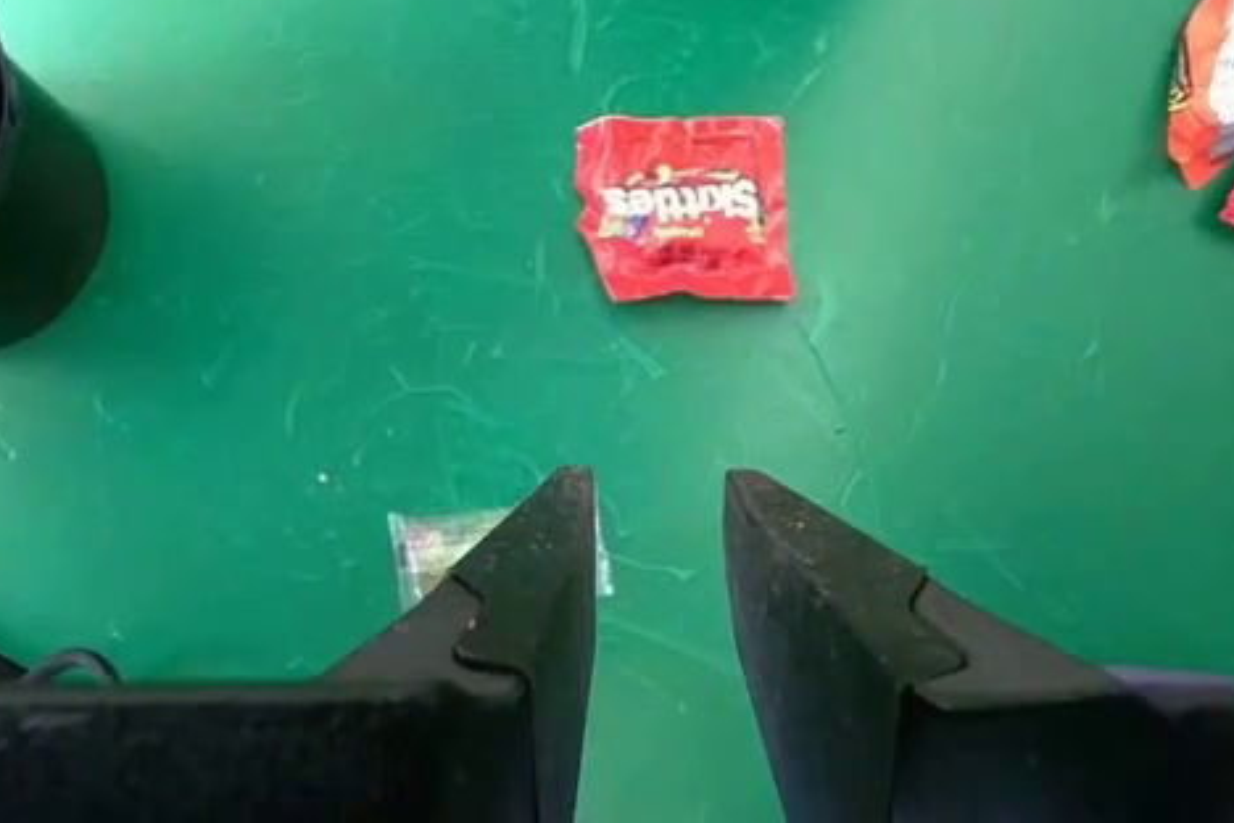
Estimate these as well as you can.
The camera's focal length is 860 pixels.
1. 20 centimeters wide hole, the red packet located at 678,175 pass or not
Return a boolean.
true
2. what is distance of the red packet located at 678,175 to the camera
The depth is 318 millimeters.
